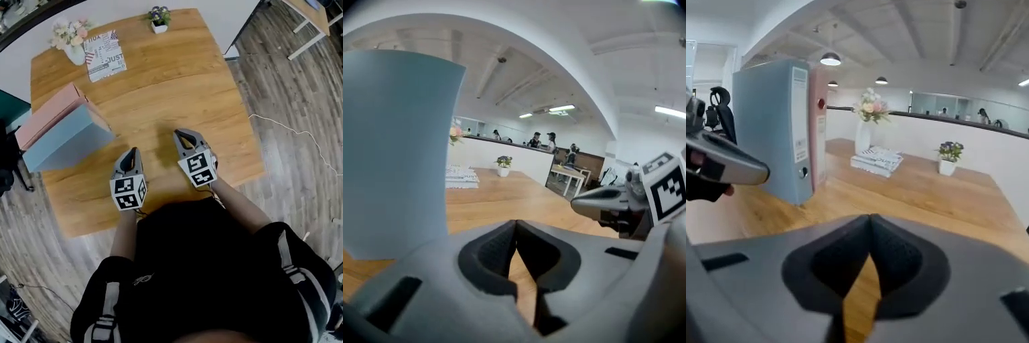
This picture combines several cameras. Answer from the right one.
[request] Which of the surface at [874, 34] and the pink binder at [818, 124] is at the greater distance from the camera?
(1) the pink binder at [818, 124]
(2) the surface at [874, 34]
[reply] 2
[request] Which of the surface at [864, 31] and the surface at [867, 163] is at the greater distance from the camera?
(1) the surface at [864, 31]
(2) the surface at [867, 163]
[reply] 1
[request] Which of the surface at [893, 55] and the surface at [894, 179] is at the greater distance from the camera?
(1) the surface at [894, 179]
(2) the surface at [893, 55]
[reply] 2
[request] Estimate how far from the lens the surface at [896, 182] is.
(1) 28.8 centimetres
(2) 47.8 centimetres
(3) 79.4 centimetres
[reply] 2
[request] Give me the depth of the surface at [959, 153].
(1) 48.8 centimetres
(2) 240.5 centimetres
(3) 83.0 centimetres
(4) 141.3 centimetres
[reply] 1
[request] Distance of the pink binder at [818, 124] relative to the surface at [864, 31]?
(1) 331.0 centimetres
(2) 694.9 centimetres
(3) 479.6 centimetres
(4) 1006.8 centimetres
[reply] 3
